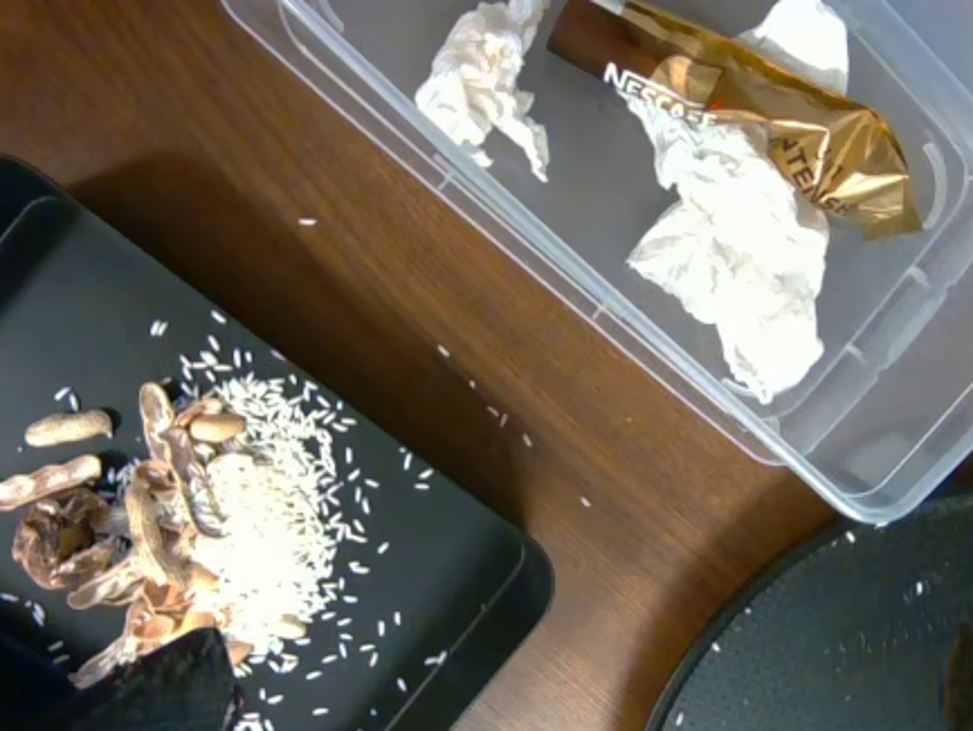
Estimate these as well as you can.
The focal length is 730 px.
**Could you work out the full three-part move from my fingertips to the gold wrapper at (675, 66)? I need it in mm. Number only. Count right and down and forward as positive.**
(31, -67, 239)

